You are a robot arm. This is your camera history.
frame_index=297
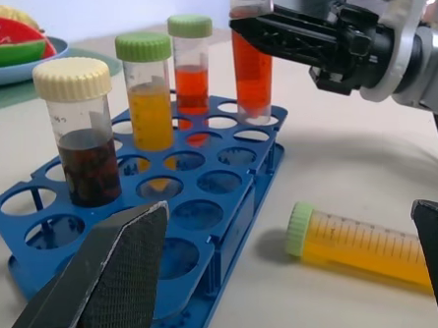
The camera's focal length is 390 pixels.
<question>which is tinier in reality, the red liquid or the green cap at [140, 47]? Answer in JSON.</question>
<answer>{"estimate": "green cap"}</answer>
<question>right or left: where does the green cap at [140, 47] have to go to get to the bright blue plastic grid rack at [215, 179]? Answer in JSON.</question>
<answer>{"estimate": "right"}</answer>
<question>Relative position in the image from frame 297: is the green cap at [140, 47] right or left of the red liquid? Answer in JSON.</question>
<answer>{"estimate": "left"}</answer>
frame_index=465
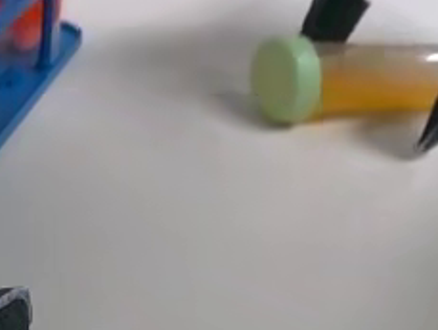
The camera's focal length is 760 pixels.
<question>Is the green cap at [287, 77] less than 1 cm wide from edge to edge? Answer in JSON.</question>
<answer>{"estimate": false}</answer>
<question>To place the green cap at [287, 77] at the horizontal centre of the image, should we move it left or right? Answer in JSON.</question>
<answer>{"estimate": "left"}</answer>
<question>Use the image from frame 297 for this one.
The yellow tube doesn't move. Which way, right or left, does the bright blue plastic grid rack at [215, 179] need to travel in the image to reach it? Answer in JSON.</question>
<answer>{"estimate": "right"}</answer>
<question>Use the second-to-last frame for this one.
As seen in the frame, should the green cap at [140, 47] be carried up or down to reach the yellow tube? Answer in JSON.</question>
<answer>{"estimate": "down"}</answer>
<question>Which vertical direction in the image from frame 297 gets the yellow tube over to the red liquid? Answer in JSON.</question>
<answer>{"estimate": "up"}</answer>
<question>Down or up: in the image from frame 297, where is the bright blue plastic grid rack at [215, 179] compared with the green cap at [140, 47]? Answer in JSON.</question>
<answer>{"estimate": "down"}</answer>
